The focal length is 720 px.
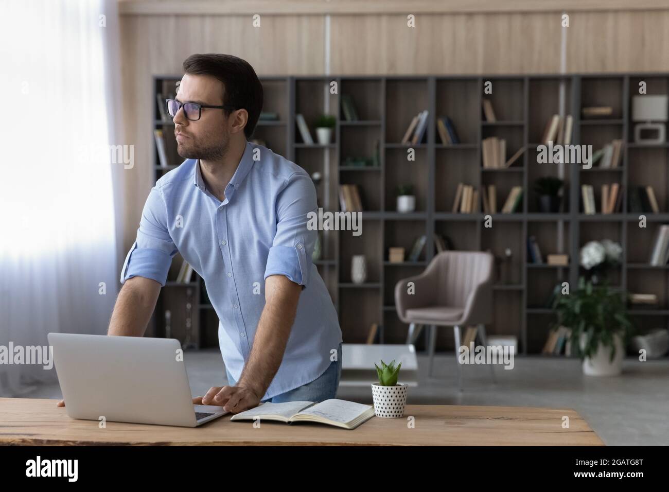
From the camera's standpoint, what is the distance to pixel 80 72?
568 cm

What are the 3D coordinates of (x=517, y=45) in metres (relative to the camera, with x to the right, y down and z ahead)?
(1.66, -1.82, 6.50)

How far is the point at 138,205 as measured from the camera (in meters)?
6.83

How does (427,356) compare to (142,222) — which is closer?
(142,222)

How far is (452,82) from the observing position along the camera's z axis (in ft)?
21.5

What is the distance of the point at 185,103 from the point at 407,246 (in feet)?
16.8

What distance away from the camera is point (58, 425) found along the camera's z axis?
1.53 meters

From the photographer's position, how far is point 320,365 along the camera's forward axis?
1864 millimetres

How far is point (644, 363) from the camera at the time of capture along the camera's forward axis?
6008mm

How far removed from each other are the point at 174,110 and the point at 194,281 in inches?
197

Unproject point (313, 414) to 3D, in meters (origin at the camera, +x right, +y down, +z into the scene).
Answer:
(-0.04, 0.36, 1.51)

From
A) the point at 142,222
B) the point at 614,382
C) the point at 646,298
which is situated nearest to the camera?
the point at 142,222

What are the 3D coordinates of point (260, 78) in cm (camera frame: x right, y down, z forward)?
(-66, -148, 637)

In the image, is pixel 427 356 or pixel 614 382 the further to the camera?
pixel 427 356

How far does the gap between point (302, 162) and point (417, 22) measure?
1652 mm

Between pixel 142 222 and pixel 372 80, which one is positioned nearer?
pixel 142 222

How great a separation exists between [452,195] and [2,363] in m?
3.98

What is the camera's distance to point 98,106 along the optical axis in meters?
5.96

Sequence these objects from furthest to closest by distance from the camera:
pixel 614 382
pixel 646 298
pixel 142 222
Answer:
pixel 646 298 > pixel 614 382 > pixel 142 222

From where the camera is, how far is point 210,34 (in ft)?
22.1

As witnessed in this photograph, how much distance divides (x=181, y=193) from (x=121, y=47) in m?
5.48

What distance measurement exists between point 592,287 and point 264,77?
3346 millimetres

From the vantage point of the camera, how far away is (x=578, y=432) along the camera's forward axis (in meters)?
1.49
